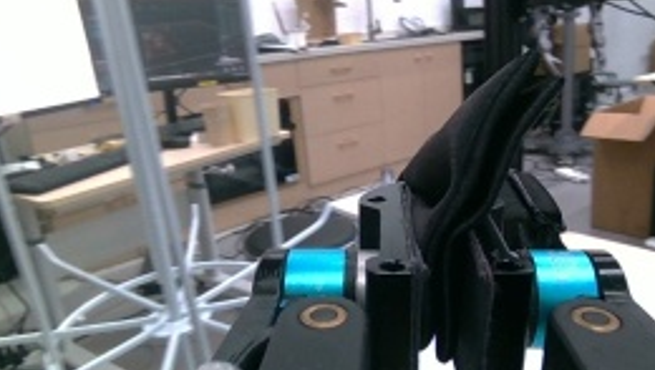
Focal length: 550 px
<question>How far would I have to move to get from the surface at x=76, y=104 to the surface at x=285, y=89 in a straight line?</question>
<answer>~136.5cm</answer>
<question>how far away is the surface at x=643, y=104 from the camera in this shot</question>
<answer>~225.9cm</answer>
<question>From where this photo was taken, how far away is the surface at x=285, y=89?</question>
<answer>~288.4cm</answer>
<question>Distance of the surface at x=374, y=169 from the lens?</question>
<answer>~331.1cm</answer>
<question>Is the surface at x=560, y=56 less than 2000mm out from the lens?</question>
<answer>no</answer>
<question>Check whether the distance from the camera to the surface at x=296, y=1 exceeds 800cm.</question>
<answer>no</answer>
